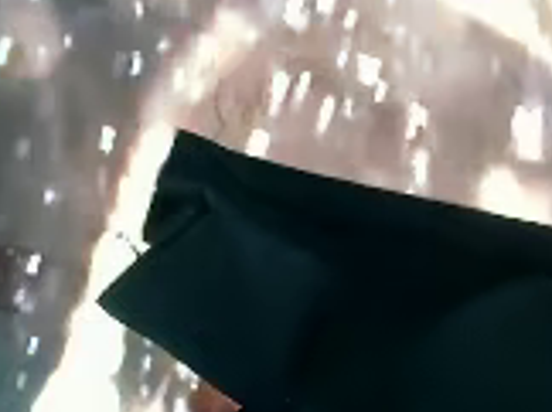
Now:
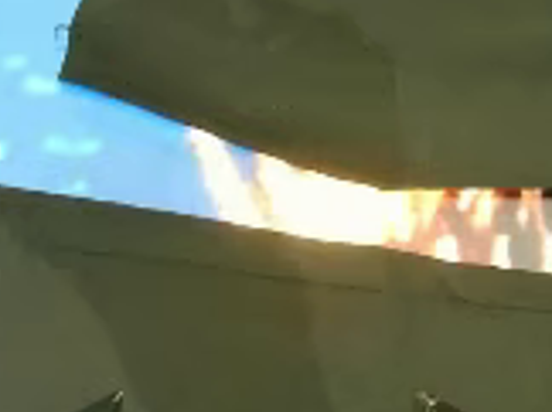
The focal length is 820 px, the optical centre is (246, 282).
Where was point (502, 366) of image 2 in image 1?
out of view
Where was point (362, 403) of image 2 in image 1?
out of view
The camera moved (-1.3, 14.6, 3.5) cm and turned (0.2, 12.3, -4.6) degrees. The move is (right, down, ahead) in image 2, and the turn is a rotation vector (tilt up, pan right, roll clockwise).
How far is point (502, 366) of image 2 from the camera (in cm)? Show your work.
Same point in image 1: out of view, so can't triangulate
Depth ≈ 30.6 cm
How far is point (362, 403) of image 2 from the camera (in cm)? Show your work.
Same point in image 1: out of view, so can't triangulate
Depth ≈ 28.9 cm
